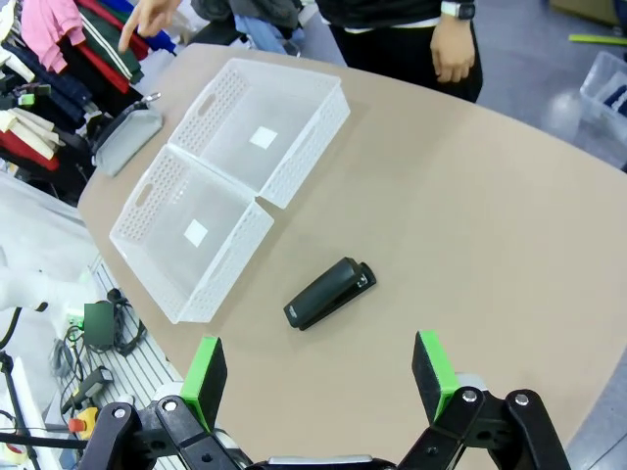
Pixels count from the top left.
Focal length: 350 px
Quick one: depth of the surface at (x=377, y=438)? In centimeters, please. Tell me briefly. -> 37.5cm, roughly.
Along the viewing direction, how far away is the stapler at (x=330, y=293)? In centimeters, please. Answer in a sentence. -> Its depth is about 42.1cm.
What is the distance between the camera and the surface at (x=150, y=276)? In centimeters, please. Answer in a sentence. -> It's roughly 56.4cm from the lens.
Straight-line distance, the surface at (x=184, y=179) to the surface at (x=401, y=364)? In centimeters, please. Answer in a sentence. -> That's roughly 52.9cm.
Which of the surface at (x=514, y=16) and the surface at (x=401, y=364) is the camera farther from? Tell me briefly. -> The surface at (x=514, y=16), I'd say.
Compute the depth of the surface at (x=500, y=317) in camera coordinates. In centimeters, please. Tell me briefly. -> About 36.2cm from the camera.
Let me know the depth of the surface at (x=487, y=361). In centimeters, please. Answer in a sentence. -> The depth is 35.2cm.
